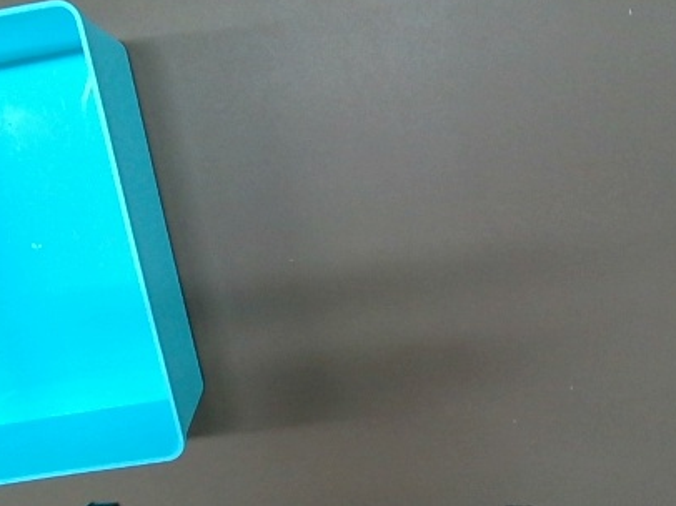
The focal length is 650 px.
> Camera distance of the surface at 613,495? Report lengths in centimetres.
It's roughly 57.0 cm from the lens.
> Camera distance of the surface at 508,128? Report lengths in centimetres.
It's roughly 51.3 cm from the lens.
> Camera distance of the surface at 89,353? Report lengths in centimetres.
It's roughly 55.9 cm from the lens.
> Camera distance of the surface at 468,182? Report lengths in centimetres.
It's roughly 52.2 cm from the lens.
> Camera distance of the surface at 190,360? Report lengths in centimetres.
It's roughly 53.2 cm from the lens.
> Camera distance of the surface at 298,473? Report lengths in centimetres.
It's roughly 57.6 cm from the lens.
